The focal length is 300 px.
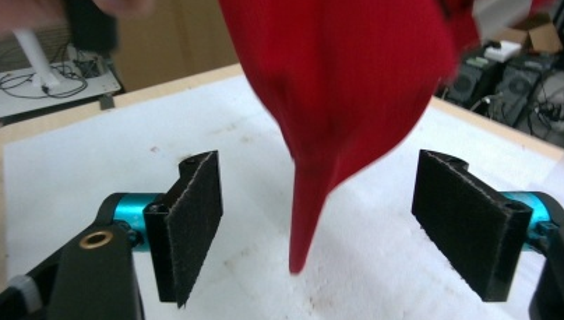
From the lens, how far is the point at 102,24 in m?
0.16

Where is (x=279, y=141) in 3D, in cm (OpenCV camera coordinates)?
(-0.3, -2.2, 37.5)

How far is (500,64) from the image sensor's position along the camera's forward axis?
139.0 centimetres

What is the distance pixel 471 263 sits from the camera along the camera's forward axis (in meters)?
0.08

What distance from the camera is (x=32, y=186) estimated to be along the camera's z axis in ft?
1.04

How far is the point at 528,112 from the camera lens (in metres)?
1.54

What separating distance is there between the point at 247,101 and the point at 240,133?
0.09 metres

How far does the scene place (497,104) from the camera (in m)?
1.49

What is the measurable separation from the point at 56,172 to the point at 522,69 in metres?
1.76

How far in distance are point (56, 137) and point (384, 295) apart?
1.368ft

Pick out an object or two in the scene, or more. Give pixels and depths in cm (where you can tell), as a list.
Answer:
- cloth [339,97]
- white sheet [381,285]: 22.7 cm

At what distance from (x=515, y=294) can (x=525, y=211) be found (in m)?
0.21

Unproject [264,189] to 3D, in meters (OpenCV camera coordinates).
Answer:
(-0.018, 0.030, 0.311)

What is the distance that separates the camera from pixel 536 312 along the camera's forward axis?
0.07 metres

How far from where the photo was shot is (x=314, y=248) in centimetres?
25.4

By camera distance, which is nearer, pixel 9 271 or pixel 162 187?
pixel 9 271

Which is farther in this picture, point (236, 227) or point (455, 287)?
point (236, 227)

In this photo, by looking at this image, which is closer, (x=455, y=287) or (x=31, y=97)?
(x=455, y=287)
